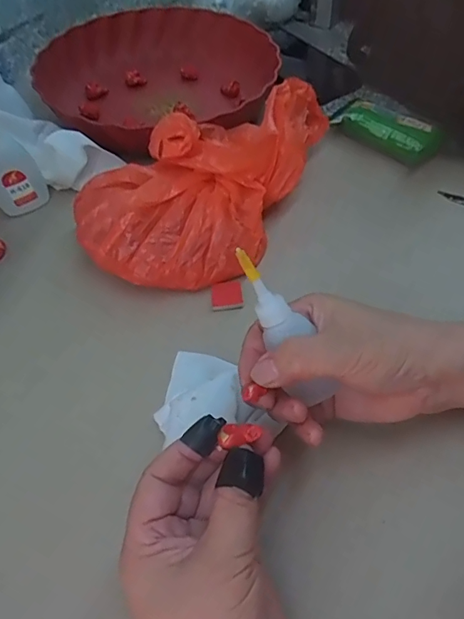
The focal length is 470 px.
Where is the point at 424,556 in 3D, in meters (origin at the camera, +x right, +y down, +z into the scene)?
(0.111, 0.142, 0.254)

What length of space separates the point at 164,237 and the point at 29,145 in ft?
0.67

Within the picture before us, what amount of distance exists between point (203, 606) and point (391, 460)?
15.1 cm

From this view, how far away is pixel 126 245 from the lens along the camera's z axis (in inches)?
13.84

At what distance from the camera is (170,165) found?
389 millimetres

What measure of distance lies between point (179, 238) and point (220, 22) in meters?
0.35

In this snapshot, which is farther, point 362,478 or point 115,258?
point 115,258

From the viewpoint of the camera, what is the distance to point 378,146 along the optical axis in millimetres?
464

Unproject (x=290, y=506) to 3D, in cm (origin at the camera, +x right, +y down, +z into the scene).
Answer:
(3.5, 11.6, 26.7)

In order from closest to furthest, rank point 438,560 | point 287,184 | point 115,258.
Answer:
point 438,560 → point 115,258 → point 287,184

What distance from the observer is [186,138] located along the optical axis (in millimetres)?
377

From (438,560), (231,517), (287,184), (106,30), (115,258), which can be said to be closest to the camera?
(231,517)

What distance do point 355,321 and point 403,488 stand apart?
4.43 inches

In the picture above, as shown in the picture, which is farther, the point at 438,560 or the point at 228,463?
the point at 438,560

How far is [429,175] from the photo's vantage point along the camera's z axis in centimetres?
43.9

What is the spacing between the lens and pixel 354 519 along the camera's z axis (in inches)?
10.51

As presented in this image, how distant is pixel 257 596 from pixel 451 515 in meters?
0.14

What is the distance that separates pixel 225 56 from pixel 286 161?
0.24 m

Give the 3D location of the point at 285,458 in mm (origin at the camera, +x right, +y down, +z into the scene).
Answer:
(33, 91, 277)

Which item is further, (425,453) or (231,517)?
(425,453)

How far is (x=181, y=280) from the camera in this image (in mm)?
356

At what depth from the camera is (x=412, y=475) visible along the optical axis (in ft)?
0.90

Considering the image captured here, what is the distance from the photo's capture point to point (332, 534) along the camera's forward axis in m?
0.26
